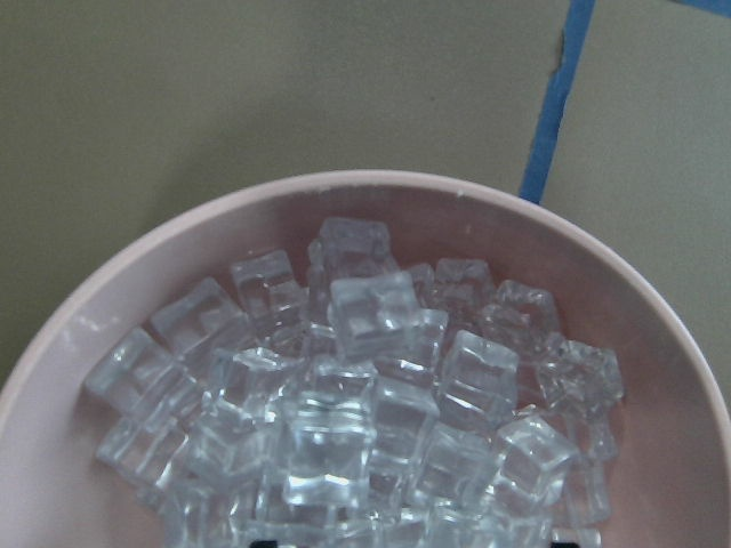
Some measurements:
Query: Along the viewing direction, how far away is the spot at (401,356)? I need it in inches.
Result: Somewhere near 6.5 inches.
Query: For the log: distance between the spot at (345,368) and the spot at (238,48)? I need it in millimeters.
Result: About 138 millimeters.
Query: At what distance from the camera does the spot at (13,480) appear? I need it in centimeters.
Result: I'd estimate 13.5 centimeters.
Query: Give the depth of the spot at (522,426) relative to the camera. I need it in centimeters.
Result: 17.7 centimeters.
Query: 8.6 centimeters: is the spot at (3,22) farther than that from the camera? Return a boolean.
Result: true
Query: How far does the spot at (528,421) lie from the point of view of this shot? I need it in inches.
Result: About 7.0 inches from the camera.
